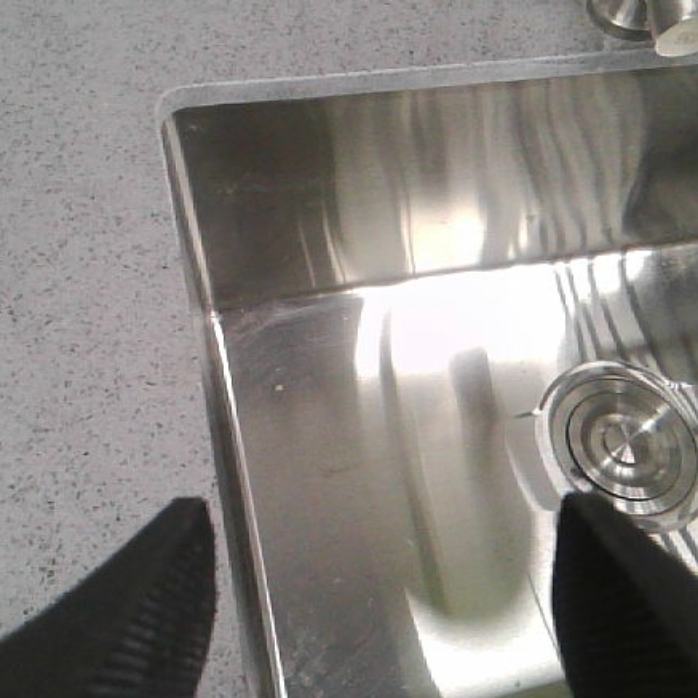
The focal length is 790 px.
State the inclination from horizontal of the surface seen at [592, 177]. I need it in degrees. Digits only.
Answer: 89
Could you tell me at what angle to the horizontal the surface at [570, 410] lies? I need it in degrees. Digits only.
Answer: 2
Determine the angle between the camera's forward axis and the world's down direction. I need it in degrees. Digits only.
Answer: 31
